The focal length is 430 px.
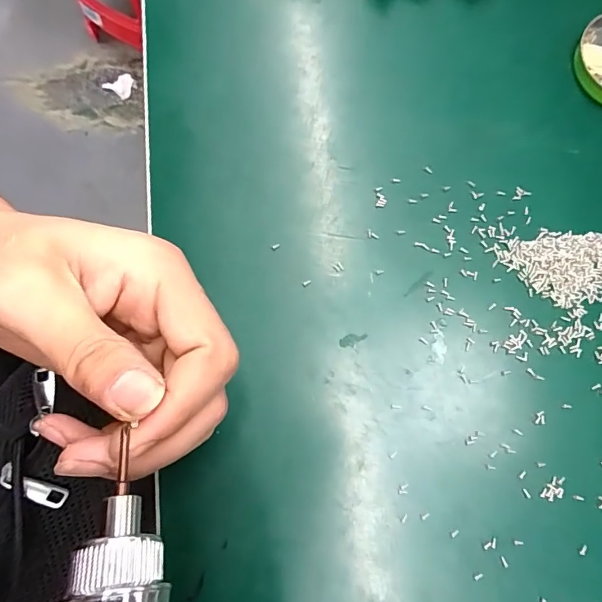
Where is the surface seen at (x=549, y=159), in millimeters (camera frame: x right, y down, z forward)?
(142, -80, 245)

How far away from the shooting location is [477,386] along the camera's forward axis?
20.6 centimetres

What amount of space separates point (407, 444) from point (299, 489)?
5.6 centimetres

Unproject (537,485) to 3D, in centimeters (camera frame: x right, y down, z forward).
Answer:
(11.1, 8.6, 19.0)

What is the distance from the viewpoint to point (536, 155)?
0.805 feet

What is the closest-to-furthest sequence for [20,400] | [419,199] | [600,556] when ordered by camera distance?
[600,556], [419,199], [20,400]

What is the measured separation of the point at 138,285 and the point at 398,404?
0.428ft

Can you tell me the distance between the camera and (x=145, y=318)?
14.9 cm

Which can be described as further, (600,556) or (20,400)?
(20,400)

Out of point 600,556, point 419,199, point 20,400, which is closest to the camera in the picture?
point 600,556

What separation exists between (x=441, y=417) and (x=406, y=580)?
7.5cm

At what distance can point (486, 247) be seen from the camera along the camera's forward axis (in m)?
0.229

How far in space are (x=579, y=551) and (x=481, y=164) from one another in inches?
7.94

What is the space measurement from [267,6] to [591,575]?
36.1 cm

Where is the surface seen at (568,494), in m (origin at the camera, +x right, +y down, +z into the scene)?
(0.125, 0.090, 0.187)

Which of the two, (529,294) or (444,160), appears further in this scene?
(444,160)

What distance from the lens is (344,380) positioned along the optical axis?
21.2 centimetres

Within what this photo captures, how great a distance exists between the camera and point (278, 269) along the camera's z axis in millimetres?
234

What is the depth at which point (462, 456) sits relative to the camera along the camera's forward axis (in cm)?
19.6

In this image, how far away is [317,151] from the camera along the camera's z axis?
0.831 feet

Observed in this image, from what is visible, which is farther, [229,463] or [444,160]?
[444,160]

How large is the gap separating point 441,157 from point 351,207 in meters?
0.060

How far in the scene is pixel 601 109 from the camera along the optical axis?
25.4cm
